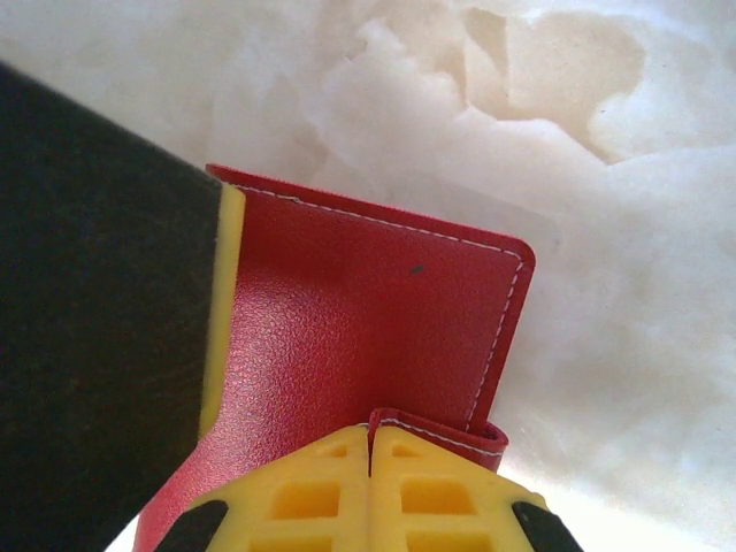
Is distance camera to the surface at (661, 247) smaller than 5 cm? No.
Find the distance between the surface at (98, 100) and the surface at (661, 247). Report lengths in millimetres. Looks like 143 mm.
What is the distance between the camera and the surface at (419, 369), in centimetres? Roughly 10.3 cm.
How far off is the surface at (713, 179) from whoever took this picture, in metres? 0.098 m or so.
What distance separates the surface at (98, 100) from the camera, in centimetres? Somewhere near 11.6 cm.
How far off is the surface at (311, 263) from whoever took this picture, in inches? Depth: 4.0 in.
